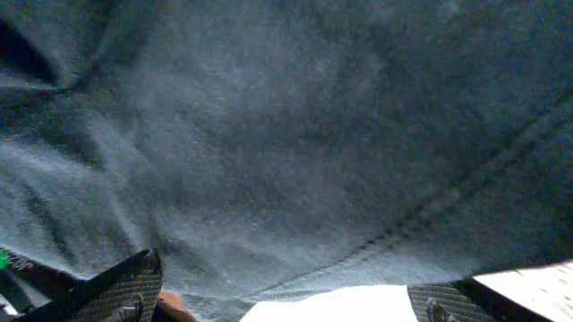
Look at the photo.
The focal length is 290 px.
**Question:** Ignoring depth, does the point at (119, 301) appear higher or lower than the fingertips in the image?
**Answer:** Lower

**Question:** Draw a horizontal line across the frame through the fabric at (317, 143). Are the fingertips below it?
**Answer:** Yes

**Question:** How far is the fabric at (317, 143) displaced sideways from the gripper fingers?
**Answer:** Right by 9 mm

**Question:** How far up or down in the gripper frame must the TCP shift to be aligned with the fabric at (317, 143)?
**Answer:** Up by 43 mm

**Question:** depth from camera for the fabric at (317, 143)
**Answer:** 76 mm

